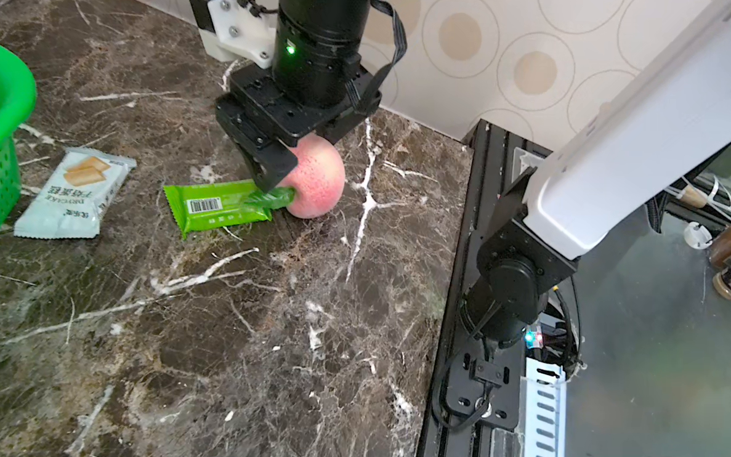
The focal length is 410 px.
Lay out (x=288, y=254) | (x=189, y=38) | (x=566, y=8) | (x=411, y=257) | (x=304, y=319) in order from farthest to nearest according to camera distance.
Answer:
(x=189, y=38)
(x=566, y=8)
(x=411, y=257)
(x=288, y=254)
(x=304, y=319)

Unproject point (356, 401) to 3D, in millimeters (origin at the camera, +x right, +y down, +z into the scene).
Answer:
(-5, 133, 344)

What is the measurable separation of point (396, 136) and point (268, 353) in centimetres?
30.8

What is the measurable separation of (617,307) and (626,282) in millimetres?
47

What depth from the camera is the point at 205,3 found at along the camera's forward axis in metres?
0.348

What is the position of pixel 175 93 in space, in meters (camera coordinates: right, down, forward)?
(-0.201, -0.137, 0.506)

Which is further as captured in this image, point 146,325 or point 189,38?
point 189,38

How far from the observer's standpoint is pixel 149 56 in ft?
1.740

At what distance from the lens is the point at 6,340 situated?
0.331 meters

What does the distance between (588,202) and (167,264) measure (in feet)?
1.111

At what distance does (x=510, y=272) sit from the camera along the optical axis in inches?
11.89

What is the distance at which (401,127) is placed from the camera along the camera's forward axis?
0.562m

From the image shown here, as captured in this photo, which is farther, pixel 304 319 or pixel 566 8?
pixel 566 8

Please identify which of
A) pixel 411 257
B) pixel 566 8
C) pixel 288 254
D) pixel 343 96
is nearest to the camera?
pixel 343 96

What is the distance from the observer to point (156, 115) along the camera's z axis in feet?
1.576

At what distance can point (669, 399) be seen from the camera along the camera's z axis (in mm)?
391

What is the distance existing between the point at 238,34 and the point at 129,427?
0.277 metres

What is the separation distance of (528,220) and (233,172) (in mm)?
305

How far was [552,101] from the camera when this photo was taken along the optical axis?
0.561 m

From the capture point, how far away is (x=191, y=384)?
332mm

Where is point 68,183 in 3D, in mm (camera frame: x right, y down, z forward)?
(-239, -34, 395)

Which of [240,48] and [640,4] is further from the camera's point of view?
[640,4]

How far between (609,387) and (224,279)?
1.265 ft
